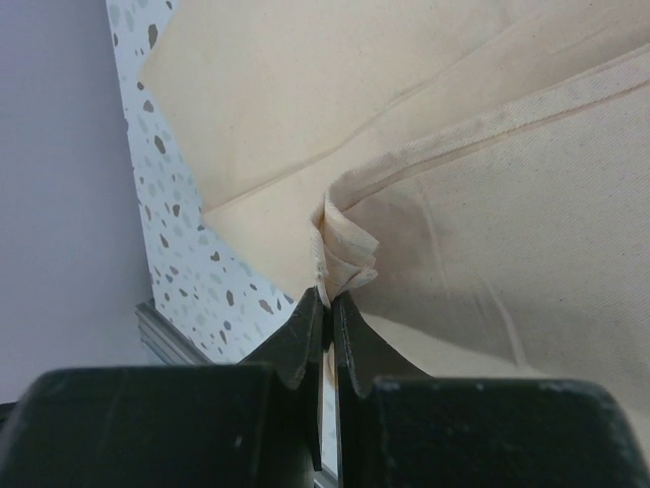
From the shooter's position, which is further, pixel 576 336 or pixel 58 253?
pixel 58 253

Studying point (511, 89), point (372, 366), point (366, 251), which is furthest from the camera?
point (511, 89)

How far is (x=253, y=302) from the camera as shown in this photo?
0.40m

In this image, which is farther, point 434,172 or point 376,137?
point 376,137

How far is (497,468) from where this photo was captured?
0.03 meters

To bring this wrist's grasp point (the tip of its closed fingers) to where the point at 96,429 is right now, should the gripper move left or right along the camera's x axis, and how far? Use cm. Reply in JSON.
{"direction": "left", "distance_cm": 1.7}

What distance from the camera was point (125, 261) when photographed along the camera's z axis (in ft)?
1.90

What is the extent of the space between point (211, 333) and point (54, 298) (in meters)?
0.22

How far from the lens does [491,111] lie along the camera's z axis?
6.82 inches

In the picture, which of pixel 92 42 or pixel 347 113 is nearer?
pixel 347 113

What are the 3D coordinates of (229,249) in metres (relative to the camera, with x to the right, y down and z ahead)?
(-0.103, -0.001, 0.394)

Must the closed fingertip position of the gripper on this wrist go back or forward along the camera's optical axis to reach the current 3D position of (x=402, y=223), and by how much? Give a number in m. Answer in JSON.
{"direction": "forward", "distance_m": 0.063}

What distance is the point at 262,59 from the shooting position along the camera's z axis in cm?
27.2

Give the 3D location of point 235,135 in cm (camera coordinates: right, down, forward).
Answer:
(-7.9, -9.2, 32.1)

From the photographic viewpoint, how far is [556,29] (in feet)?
0.52

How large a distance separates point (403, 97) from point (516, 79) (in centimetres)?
5.9

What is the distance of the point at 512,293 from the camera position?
0.631ft

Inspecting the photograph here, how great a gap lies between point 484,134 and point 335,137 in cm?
10.4

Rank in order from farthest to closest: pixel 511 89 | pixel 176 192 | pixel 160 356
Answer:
pixel 160 356 > pixel 176 192 > pixel 511 89

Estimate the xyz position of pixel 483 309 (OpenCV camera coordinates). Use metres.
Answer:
(0.078, 0.031, 0.206)

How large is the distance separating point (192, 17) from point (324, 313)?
0.29 metres

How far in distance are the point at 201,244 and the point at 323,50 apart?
10.23 inches

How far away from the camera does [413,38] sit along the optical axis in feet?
0.65

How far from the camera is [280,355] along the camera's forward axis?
0.09 m

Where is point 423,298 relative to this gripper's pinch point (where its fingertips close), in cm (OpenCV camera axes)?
(5.3, 1.0, 8.0)

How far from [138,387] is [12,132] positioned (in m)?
0.51

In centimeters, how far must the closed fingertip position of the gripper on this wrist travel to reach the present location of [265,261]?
20.5
